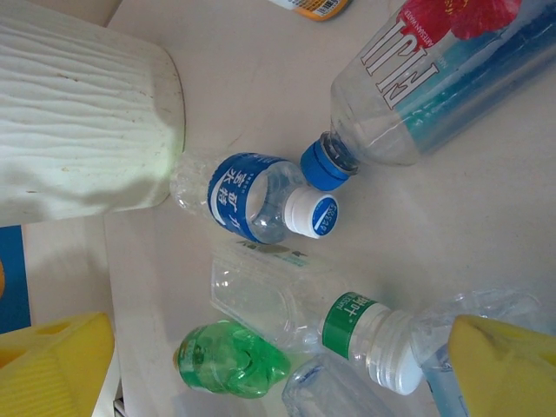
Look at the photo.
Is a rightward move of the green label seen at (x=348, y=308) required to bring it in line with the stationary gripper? nope
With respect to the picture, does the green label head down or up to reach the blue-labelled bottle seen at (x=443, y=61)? up
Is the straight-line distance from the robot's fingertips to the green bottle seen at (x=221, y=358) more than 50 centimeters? nope
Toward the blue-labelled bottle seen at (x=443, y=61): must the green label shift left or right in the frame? right
